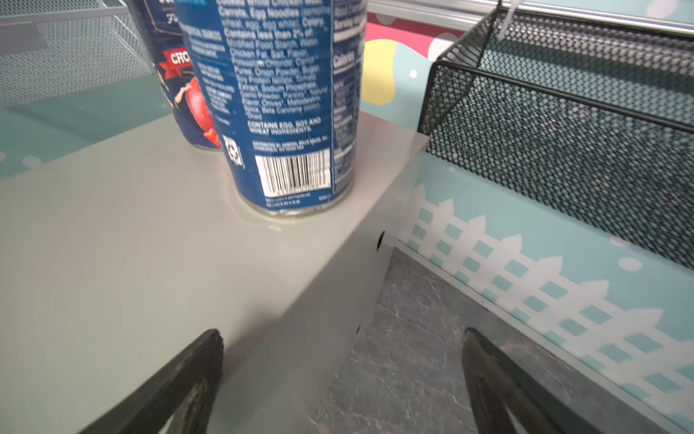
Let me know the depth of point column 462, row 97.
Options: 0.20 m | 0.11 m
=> 0.20 m
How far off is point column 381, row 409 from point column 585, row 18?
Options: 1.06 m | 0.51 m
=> 0.51 m
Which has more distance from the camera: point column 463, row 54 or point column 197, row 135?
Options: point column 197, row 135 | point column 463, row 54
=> point column 463, row 54
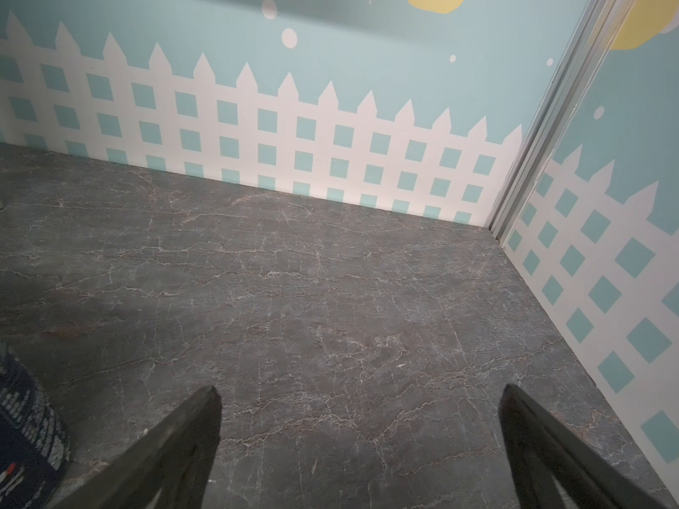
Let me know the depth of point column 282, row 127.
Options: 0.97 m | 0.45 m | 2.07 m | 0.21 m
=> 0.45 m
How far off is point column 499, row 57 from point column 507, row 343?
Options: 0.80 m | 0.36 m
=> 0.36 m
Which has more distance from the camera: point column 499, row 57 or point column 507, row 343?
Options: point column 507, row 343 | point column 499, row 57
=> point column 499, row 57
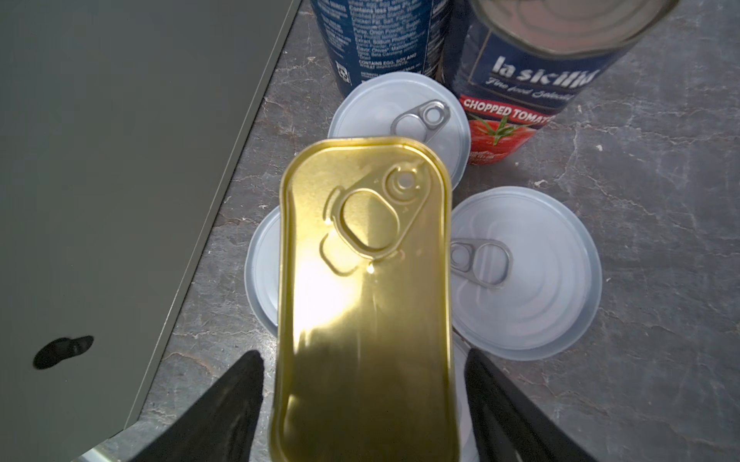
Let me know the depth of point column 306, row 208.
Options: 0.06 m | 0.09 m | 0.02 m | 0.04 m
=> 0.09 m
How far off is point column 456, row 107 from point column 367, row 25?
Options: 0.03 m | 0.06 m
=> 0.06 m
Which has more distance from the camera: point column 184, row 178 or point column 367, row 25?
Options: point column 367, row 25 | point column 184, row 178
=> point column 184, row 178
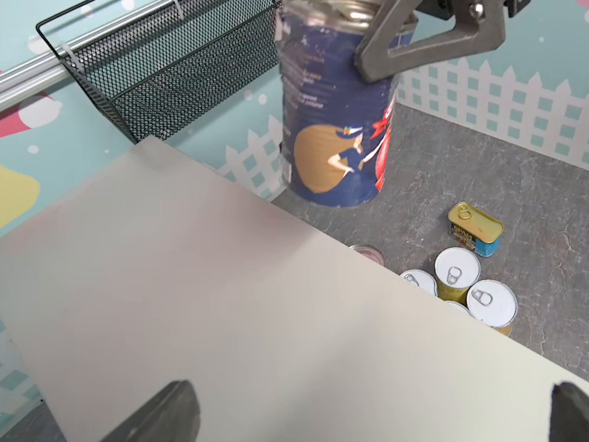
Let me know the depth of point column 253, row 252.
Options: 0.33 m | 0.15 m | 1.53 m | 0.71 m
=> 0.33 m
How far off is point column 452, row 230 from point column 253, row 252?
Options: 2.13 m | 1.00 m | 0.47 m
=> 0.47 m
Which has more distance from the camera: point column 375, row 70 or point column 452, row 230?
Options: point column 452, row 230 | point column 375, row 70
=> point column 452, row 230
